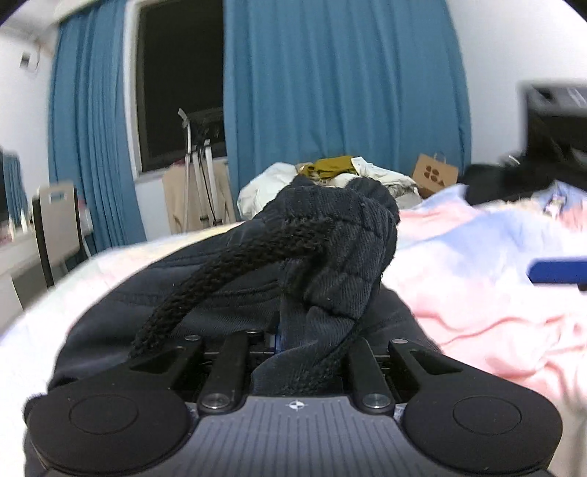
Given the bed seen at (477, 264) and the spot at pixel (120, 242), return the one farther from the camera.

the spot at pixel (120, 242)

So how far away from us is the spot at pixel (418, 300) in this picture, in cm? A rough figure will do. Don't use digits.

thirty centimetres

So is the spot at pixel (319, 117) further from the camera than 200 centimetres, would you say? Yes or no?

no

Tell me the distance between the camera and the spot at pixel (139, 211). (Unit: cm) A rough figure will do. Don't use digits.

one hundred sixty-three centimetres

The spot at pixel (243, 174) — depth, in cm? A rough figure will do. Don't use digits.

one hundred sixty-one centimetres

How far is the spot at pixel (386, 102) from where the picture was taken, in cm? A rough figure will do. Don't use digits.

one hundred fifty-four centimetres

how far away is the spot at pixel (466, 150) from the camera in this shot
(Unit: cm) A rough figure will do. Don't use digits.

one hundred sixty-seven centimetres

